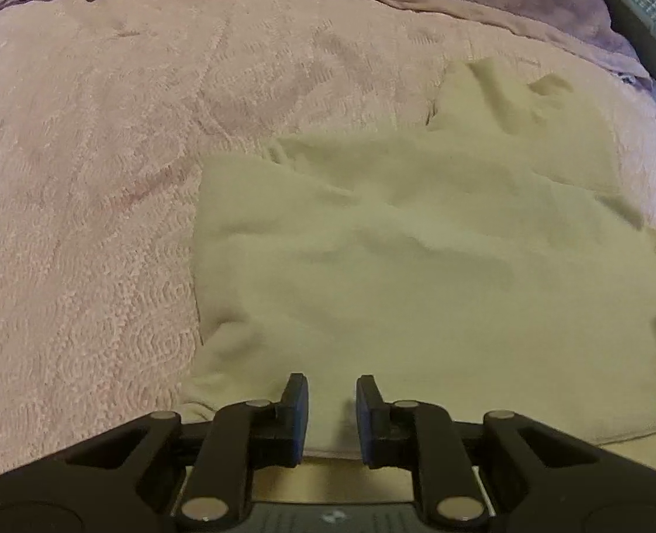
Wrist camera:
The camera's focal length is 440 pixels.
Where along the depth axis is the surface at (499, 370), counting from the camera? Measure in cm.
It's about 18.6 cm away.
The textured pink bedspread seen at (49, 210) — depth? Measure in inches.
About 7.7 in from the camera.
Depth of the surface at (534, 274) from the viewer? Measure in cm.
The camera is 22.3 cm from the surface at (534, 274).
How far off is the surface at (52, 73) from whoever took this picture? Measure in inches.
The depth is 9.6 in.
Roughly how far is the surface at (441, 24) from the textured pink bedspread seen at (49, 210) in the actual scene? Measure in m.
I'd say 0.349 m.
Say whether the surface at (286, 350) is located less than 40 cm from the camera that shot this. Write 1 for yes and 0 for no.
1
